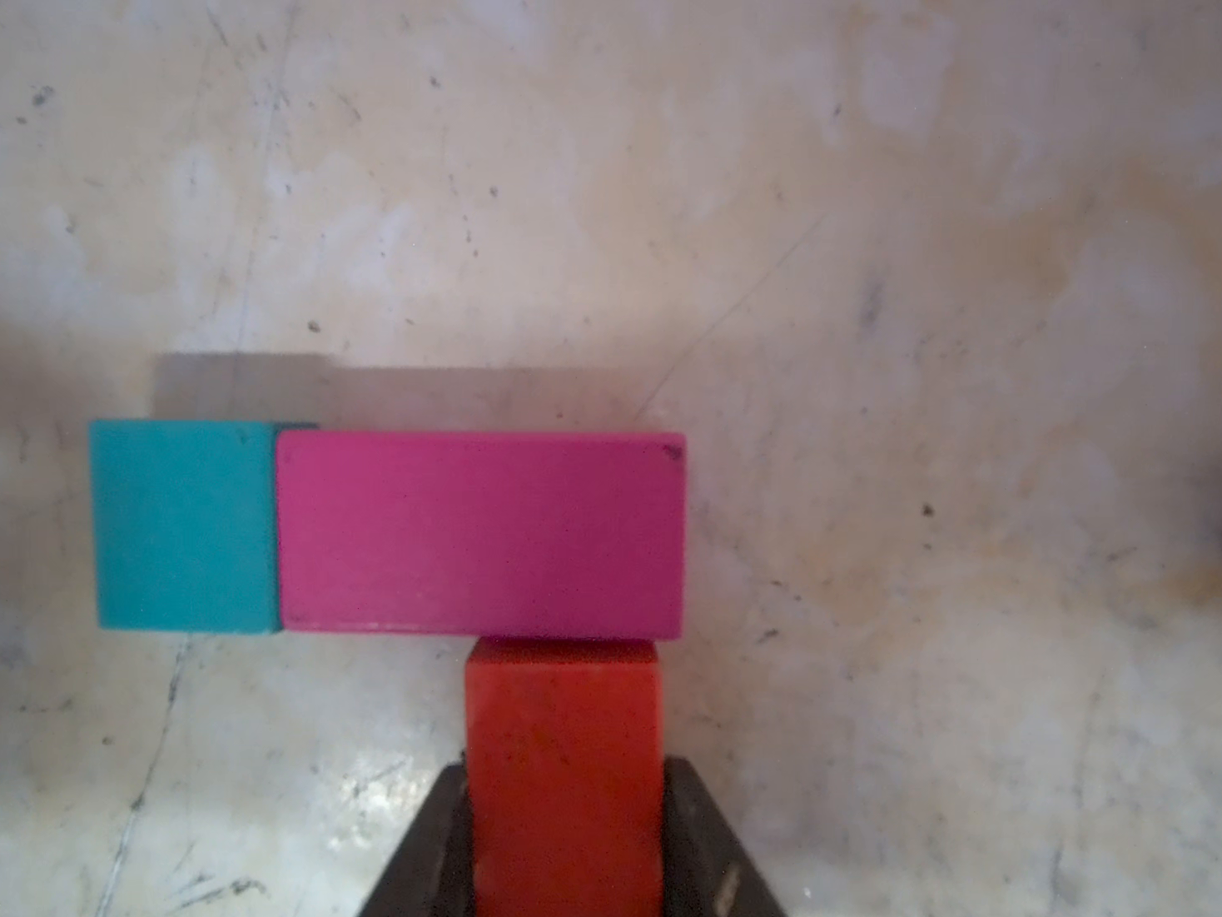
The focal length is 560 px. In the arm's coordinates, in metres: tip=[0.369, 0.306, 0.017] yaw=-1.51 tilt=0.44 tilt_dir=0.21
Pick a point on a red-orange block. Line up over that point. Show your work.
Red-orange block: at (564, 690)
Spot straight below the gripper: (561, 812)
Gap right in the picture: about 0.001 m
Gap up in the picture: about 0.024 m
Picture right, in the arm's axes = (cos(yaw), sin(yaw)) = (cos(-1.51), sin(-1.51)) = (0.061, -0.998)
Picture up, in the arm's axes = (-sin(yaw), cos(yaw)) = (0.998, 0.061)
Move = gap right * picture right + gap up * picture up = 0.001 * (0.061, -0.998) + 0.024 * (0.998, 0.061) = (0.024, 0.000) m
Target = tip + move = (0.369, 0.306) + (0.024, 0.000) = (0.393, 0.306) m
Length of the move = sqrt(0.024^2 + 0.000^2) = 0.024 m
Lined up already (within 0.02 m)? 0.024 >= 0.02, so no
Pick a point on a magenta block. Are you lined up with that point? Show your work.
Magenta block: at (481, 534)
Spot straight below the gripper: (561, 812)
Gap right in the picture: about -0.011 m
Gap up in the picture: about 0.046 m
Picture right, in the arm's axes = (cos(yaw), sin(yaw)) = (cos(-1.51), sin(-1.51)) = (0.061, -0.998)
Picture up, in the arm's axes = (-sin(yaw), cos(yaw)) = (0.998, 0.061)
Move = gap right * picture right + gap up * picture up = -0.011 * (0.061, -0.998) + 0.046 * (0.998, 0.061) = (0.045, 0.014) m
Target = tip + move = (0.369, 0.306) + (0.045, 0.014) = (0.414, 0.320) m
Length of the move = sqrt(0.045^2 + 0.014^2) = 0.047 m
Lined up (within 0.02 m)? 0.047 >= 0.02, so no
